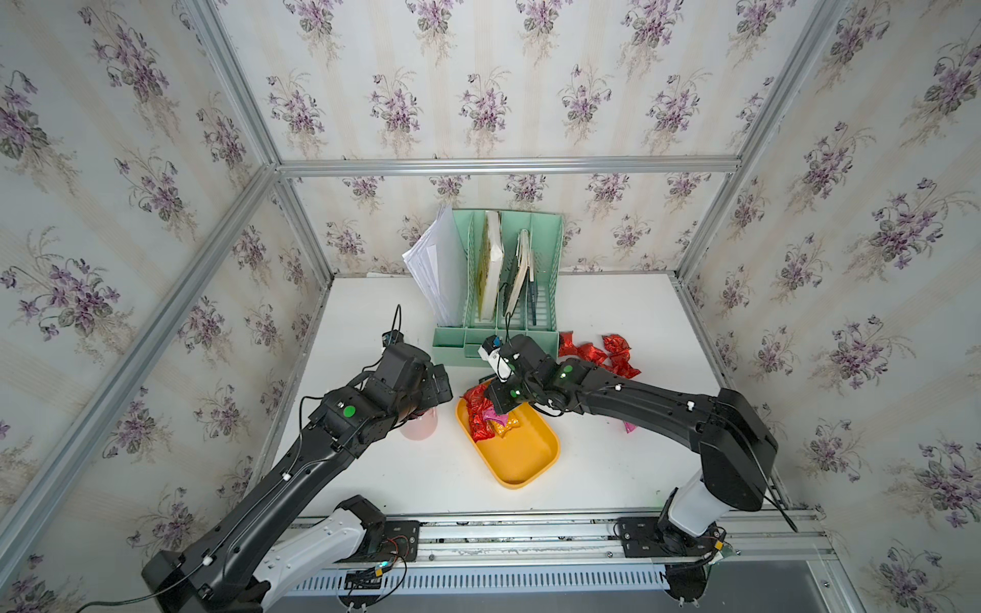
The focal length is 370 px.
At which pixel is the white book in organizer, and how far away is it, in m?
(492, 250), 0.910 m
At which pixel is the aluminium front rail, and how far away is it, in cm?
(753, 535), 76.5 cm
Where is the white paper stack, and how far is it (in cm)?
(437, 259), 92.0 cm
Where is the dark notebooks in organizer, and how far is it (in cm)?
(521, 272), 97.7 cm
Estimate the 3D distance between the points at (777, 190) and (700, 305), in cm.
43.0
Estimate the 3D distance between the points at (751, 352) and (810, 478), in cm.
30.4
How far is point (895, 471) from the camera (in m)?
0.635
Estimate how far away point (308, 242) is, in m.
1.134
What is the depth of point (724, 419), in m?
0.500
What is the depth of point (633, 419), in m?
0.529
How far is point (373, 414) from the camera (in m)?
0.479
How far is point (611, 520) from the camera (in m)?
0.782
